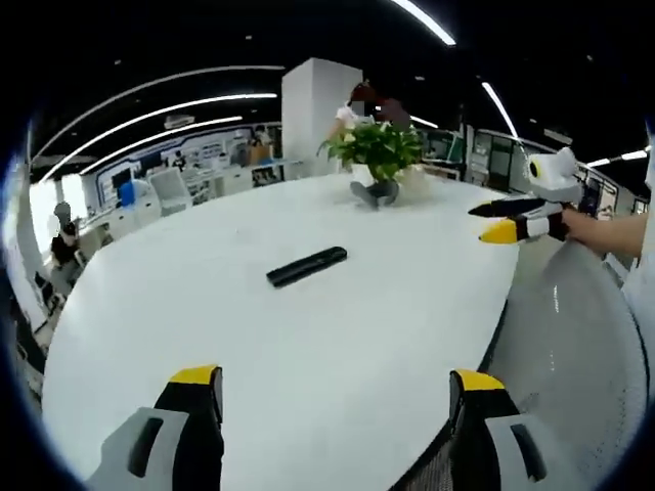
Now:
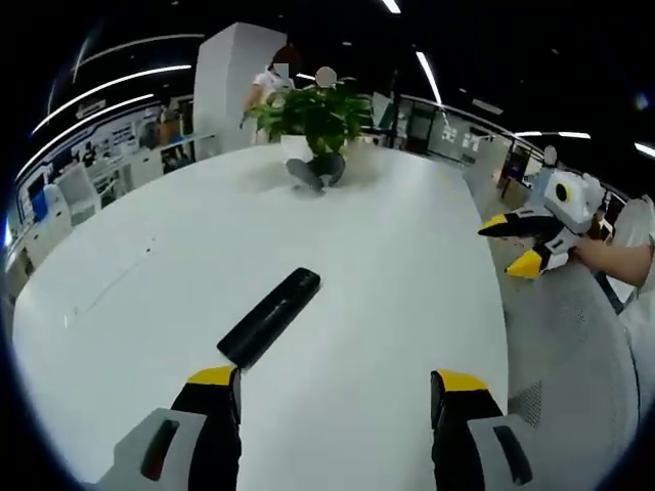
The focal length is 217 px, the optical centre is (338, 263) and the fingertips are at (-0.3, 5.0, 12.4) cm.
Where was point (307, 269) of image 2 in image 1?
[340, 247]
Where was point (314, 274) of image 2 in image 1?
[344, 251]
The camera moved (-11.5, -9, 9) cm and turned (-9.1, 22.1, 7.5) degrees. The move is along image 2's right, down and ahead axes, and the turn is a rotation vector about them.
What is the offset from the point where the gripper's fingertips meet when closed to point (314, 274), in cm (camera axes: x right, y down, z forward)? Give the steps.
Same point in image 1: (344, 251)
Lens distortion: small
With the camera's turn undone = (344, 251) rotated by (9.1, -22.1, -7.5) degrees = (252, 219)
Shift in x = 252 - 314 = -62 px
Pixels from centre = 252 - 338 = -86 px
Depth = (focal length · move right - pixels from centre · move ahead) / shift = (217 · (-11.5) - (-86) · 9) / (-62) = (-2495.5 - (-774)) / (-62) = -1721.5 / (-62) = 27.8 cm
Right of the camera = (x - centre x) · depth / focal length = (314 - 338) · 27.8 / 217 = -3.1 cm
Down from the camera = (y - centre y) · depth / focal length = (274 - 263) · 27.8 / 217 = 1.4 cm
Offset = (right, down, depth) - fingertips = (-3.1, 1.4, 27.8) - (-0.3, 5.0, 12.4) = (-2.8, -3.6, 15.4) cm
Is that point where the fingertips would close? no
